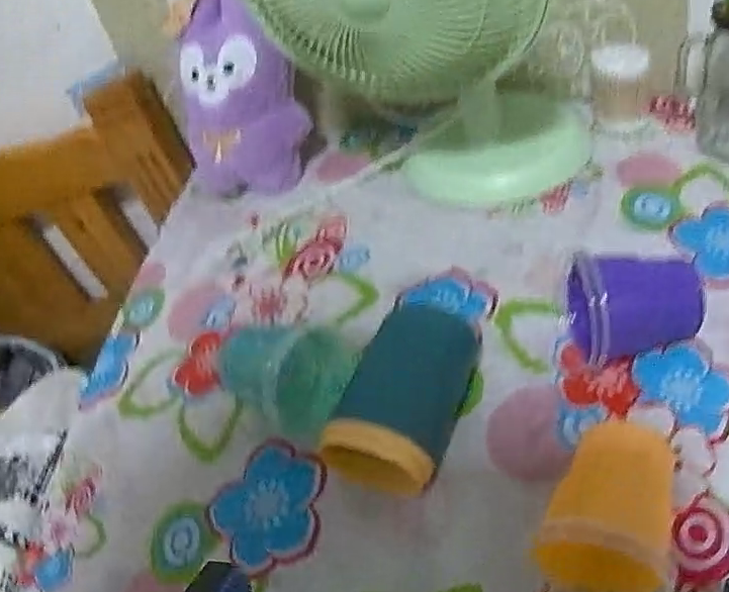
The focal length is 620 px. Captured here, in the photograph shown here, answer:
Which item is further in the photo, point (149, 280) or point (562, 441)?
point (149, 280)

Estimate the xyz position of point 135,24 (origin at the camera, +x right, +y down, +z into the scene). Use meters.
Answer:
(-0.262, -0.305, 0.614)

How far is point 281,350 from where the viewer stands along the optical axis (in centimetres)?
36.5

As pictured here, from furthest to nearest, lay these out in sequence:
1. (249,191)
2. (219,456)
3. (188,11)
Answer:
(249,191), (188,11), (219,456)

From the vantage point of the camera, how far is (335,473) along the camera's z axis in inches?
14.99

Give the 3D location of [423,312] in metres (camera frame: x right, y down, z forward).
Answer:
(0.036, 0.010, 0.382)

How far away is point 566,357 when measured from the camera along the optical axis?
0.386 metres

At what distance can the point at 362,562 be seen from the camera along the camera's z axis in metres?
0.334

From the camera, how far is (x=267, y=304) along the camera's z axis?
1.678 feet

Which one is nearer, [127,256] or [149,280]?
[149,280]

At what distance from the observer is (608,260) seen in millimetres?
345

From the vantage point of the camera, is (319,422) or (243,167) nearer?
(319,422)

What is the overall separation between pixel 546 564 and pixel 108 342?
0.439 meters

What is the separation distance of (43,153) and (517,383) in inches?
25.36

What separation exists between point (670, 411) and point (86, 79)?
70.7 cm

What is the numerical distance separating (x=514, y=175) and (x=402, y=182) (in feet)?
0.361

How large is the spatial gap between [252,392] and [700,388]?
0.280 meters

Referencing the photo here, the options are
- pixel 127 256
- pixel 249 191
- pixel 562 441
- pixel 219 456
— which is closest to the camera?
pixel 562 441

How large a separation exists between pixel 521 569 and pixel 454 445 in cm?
9.0

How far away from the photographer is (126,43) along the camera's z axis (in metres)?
0.634

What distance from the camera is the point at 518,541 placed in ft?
1.024

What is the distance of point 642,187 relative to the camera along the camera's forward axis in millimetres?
478

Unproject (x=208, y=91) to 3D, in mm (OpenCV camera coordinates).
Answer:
(-155, -199, 569)
